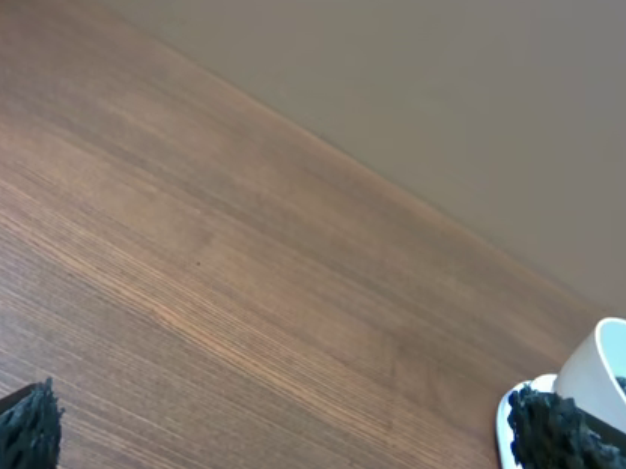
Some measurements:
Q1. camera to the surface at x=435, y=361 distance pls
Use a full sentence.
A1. The camera sees the surface at x=435, y=361 at a depth of 15.0 inches.

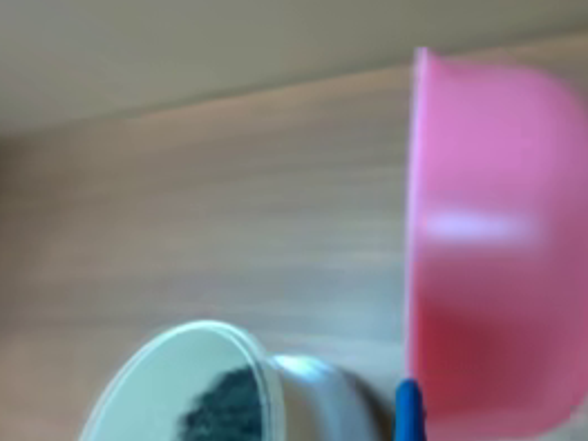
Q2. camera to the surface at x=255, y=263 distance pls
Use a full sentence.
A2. The camera sees the surface at x=255, y=263 at a depth of 23.5 inches.

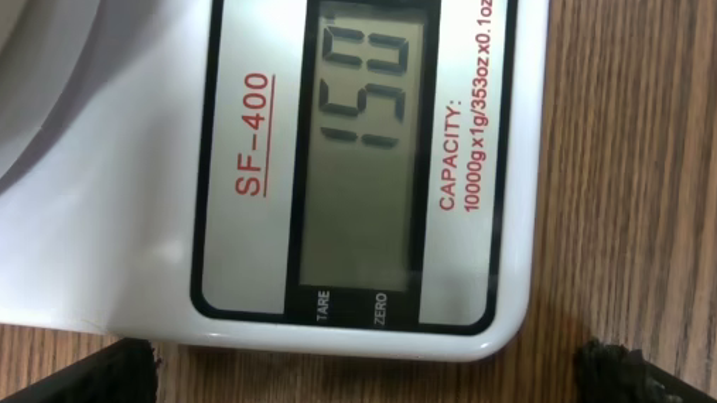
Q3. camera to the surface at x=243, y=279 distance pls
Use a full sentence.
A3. The camera sees the surface at x=243, y=279 at a depth of 3.3 inches.

